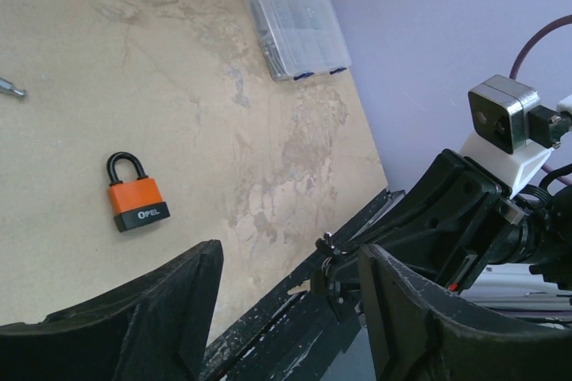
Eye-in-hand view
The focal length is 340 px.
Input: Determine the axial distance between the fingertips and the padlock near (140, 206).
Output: 117 mm.
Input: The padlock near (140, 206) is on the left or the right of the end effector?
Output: Left.
